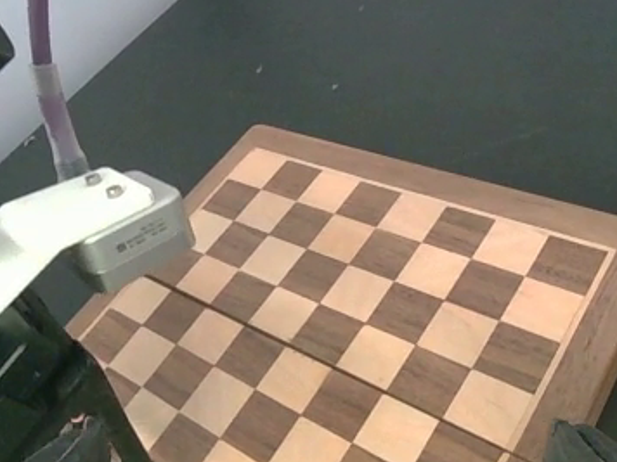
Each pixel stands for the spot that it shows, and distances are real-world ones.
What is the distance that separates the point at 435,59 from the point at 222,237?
0.23 meters

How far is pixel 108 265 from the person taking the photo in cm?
23.5

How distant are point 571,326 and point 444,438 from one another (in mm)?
81

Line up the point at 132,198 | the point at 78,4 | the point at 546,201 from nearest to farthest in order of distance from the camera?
1. the point at 132,198
2. the point at 546,201
3. the point at 78,4

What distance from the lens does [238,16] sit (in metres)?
0.68

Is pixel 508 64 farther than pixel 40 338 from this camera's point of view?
Yes

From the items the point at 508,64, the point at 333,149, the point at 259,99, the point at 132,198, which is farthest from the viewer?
the point at 259,99

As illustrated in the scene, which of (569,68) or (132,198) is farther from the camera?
(569,68)

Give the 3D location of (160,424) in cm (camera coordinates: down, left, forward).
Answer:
(10.0, 7.7, 35.0)

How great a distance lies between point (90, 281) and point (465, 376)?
0.577 feet

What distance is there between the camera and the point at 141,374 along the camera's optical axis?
37.5cm

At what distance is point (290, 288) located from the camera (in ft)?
1.26

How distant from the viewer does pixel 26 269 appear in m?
0.22

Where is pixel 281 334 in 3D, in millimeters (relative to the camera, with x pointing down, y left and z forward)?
(56, 14, 365)

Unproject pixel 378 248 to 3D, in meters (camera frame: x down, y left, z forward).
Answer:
(0.010, -0.040, 0.386)

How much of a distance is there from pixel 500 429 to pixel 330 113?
0.975 ft

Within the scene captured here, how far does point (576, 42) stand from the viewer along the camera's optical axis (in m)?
0.50

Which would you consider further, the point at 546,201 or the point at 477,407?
the point at 546,201

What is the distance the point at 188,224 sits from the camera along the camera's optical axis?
25.3 centimetres

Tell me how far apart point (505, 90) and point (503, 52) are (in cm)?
4.6

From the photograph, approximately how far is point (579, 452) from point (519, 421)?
22.7 centimetres

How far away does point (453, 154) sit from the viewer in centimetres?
45.4

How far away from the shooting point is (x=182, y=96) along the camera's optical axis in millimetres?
607
